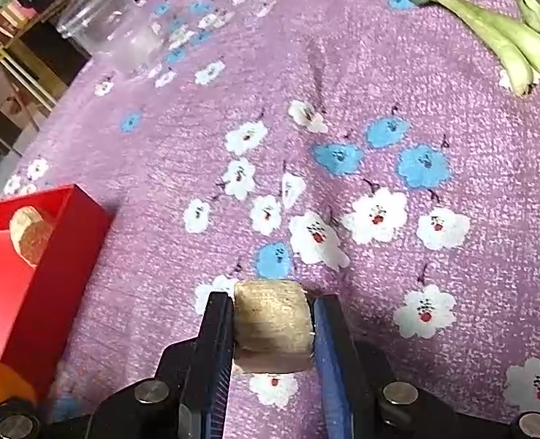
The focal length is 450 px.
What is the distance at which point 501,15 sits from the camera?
0.540 feet

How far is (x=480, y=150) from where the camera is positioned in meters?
0.15

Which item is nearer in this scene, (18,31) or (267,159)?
(267,159)

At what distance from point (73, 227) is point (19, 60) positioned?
2.05 m

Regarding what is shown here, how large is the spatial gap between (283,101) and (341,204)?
0.08m

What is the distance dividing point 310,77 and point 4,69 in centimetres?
217.7

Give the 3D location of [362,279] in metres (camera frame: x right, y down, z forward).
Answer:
(0.032, 0.021, 0.153)

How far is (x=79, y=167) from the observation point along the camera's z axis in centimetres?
34.0

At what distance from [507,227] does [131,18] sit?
1.147 feet

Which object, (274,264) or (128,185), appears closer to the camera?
(274,264)

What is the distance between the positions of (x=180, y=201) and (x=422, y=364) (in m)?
0.15

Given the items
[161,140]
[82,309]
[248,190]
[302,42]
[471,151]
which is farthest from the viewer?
[161,140]

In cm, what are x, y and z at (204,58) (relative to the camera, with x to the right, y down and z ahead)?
(-4.9, -12.1, 32.1)

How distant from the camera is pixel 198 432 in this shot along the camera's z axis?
2.87 inches

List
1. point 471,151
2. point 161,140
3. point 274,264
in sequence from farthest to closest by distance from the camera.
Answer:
point 161,140 → point 274,264 → point 471,151

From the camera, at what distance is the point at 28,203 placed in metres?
0.27

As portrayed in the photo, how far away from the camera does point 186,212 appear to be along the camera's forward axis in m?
0.23

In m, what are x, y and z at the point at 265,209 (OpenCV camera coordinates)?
(-0.002, -0.004, 0.197)

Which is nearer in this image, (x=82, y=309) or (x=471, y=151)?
(x=471, y=151)

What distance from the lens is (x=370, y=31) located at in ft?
0.74

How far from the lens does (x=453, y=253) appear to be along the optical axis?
0.14m

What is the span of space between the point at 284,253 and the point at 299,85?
0.10 meters

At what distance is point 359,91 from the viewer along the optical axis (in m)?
0.20
